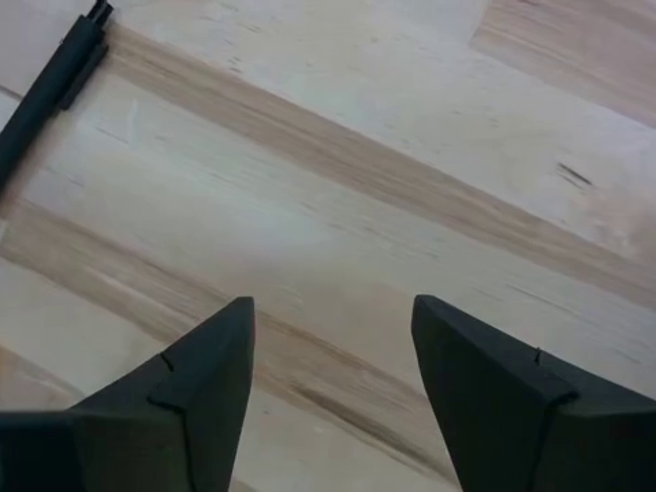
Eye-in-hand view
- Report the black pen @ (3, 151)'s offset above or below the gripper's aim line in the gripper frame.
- Up by 0.031 m
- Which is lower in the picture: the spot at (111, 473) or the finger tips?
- The spot at (111, 473)
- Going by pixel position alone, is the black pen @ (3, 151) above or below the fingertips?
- Above
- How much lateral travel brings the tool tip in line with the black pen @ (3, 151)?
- Left by 0.123 m
